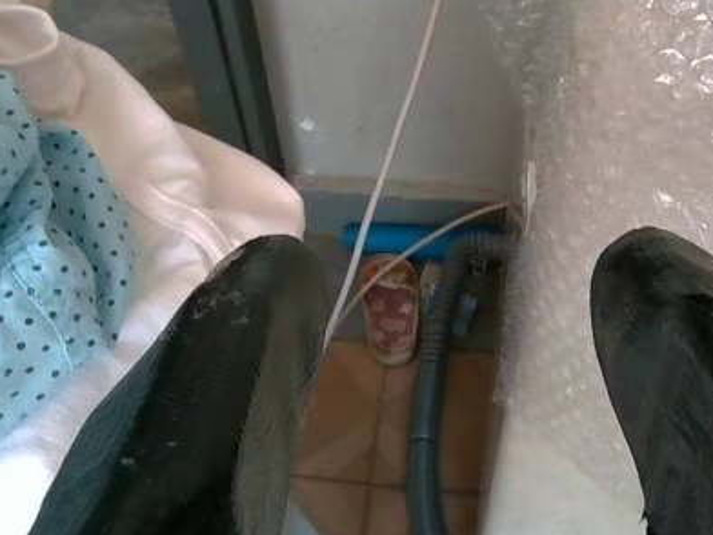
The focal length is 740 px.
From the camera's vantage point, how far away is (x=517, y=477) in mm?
490

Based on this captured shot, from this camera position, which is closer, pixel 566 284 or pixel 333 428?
pixel 566 284

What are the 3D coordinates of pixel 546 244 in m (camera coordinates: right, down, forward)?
(0.075, -0.009, 0.287)

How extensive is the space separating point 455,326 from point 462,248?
102mm

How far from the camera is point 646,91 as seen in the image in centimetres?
21.1

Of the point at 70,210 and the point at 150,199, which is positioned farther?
the point at 150,199

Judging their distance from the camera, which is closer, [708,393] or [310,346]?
[708,393]

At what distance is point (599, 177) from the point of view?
24.3 centimetres

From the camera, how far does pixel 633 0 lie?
19.6 cm

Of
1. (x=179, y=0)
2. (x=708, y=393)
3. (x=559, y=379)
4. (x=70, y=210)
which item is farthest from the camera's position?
(x=179, y=0)

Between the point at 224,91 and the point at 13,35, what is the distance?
633 millimetres

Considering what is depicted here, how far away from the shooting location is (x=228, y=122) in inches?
36.20

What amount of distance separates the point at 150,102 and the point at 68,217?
8.9cm

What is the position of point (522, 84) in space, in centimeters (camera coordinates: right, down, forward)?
(6.2, -6.7, 26.6)

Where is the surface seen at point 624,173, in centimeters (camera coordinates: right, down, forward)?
(8.8, -3.1, 23.4)

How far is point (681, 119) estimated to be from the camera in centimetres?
21.1

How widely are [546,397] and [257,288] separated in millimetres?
273

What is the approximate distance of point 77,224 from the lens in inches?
8.74

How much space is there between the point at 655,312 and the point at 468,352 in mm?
864

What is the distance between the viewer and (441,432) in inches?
34.94

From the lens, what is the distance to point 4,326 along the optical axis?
18.6 centimetres

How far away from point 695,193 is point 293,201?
0.506ft

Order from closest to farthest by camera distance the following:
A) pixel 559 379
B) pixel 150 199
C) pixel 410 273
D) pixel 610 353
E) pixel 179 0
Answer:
pixel 610 353 → pixel 150 199 → pixel 559 379 → pixel 179 0 → pixel 410 273
